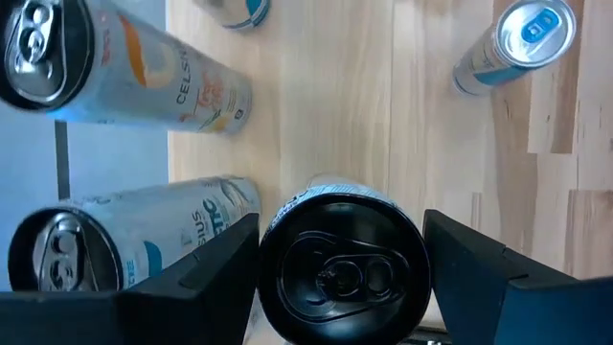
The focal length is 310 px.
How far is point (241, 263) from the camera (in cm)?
8.4
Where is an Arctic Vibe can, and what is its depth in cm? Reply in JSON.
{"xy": [94, 243], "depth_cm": 11.9}
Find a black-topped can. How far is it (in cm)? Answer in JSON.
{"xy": [343, 286], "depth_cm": 9.1}
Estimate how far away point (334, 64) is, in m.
0.245
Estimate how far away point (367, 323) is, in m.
0.091
